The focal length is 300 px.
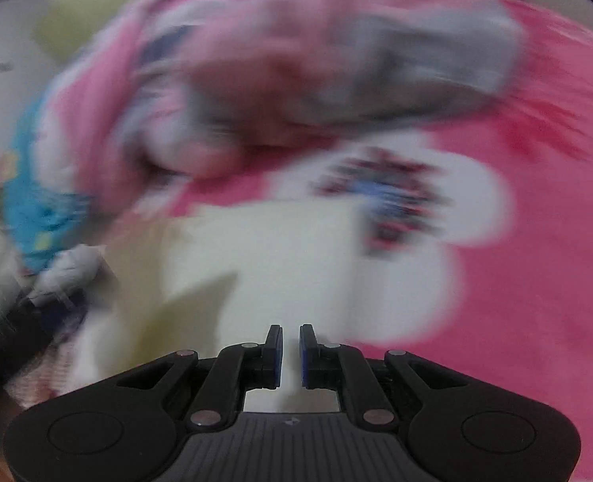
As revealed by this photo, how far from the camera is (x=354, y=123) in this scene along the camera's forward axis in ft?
1.053

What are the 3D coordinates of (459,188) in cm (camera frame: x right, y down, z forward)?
(13.5, -4.6, 21.8)

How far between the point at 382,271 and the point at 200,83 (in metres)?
0.252

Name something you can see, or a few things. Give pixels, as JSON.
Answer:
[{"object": "cream-white garment", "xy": [279, 243]}, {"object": "blue cloth", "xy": [37, 212]}]

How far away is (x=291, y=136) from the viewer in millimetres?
365

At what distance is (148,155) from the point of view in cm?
55.8

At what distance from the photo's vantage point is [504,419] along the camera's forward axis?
4.6cm

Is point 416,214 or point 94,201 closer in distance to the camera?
point 416,214

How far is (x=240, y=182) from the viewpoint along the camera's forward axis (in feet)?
1.280

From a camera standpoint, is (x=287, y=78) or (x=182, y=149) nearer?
(x=287, y=78)

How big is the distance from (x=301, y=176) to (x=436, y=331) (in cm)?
22.3

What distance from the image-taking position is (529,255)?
0.520ft

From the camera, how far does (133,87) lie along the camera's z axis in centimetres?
47.3

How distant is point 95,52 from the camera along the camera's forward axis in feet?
1.444

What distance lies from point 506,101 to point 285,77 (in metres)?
0.245

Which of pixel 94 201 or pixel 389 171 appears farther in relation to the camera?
pixel 94 201

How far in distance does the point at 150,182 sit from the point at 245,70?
1.555 ft

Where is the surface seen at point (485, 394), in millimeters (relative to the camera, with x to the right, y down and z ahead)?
(49, 38, 57)
